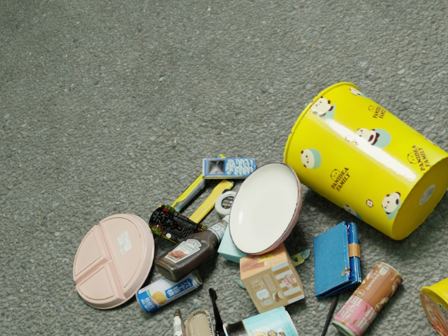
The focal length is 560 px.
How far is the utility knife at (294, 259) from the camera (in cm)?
115.0
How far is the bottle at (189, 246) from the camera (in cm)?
118.0
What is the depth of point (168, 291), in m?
1.159
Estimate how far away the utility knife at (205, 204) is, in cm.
128.7
